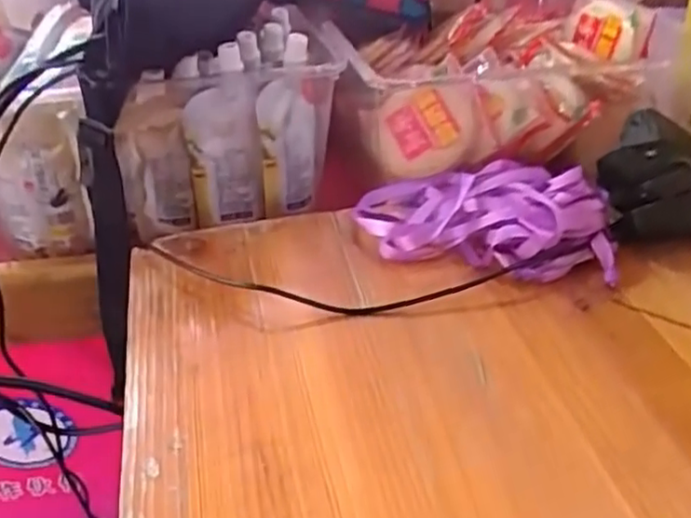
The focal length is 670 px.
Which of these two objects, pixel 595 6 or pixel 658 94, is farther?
pixel 595 6

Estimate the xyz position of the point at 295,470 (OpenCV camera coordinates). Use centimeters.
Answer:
(-2.4, 10.1, 31.7)

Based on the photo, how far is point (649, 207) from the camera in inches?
17.94

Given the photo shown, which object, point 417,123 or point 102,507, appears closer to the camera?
point 417,123

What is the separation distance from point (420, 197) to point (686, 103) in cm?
27.9

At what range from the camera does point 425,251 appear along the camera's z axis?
1.510 ft

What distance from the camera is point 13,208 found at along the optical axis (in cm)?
50.4

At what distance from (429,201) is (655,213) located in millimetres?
156

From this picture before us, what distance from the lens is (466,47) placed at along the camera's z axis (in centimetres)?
69.7

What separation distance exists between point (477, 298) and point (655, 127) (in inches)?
8.52

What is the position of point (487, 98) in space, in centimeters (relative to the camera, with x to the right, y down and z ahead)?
(11.4, -12.9, 53.7)

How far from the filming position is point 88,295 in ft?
1.673

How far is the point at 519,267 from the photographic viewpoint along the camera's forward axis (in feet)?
1.414

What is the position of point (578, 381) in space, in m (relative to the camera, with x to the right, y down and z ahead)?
(0.128, 0.067, 0.367)

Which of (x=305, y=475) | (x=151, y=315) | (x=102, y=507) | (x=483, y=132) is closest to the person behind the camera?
(x=305, y=475)

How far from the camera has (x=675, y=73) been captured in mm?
581

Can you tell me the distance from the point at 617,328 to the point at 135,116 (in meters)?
0.366

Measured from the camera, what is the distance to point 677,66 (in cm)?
58.0

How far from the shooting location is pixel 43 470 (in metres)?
0.629

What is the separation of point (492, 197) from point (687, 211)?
0.136 meters

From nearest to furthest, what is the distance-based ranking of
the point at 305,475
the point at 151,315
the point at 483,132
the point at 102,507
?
the point at 305,475 < the point at 151,315 < the point at 483,132 < the point at 102,507

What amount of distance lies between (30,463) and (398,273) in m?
0.402

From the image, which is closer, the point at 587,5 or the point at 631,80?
the point at 631,80
